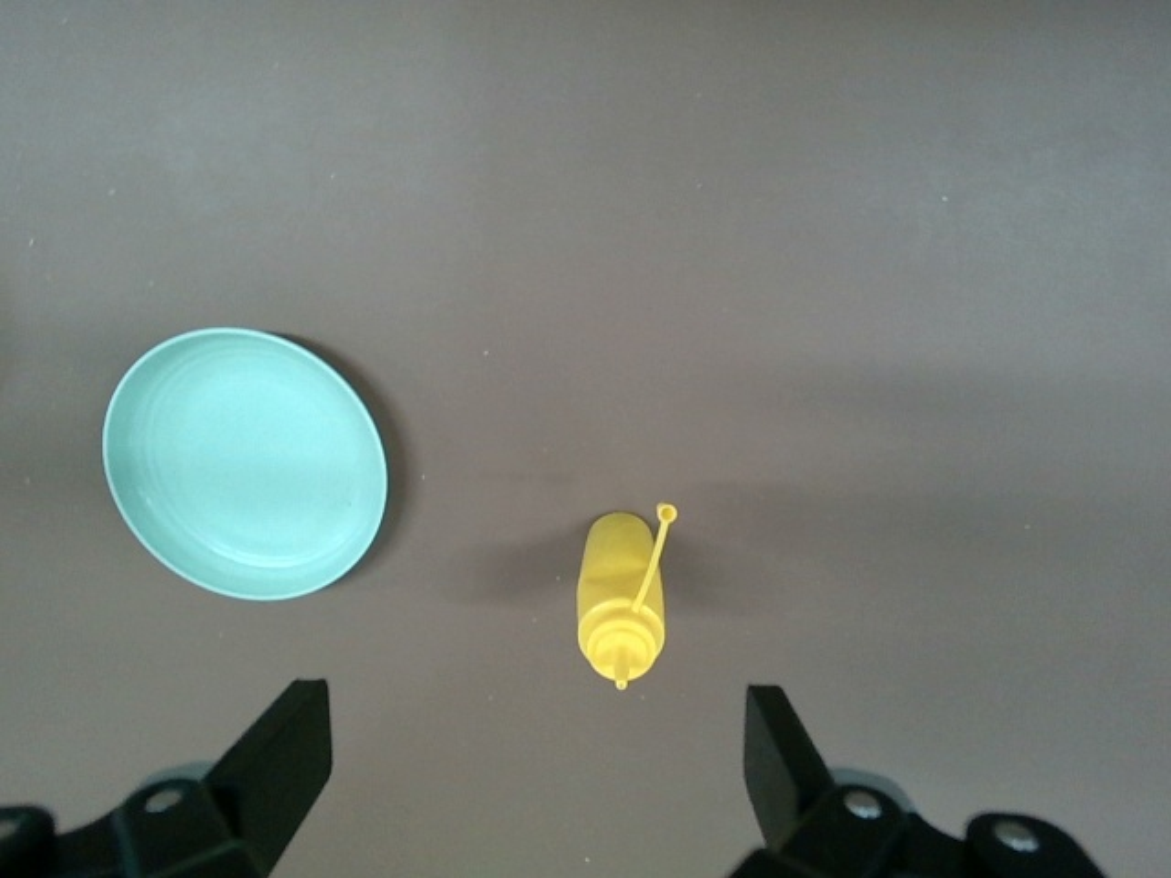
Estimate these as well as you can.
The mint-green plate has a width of 19.8 cm.
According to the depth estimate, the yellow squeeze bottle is 41.0 cm from the camera.
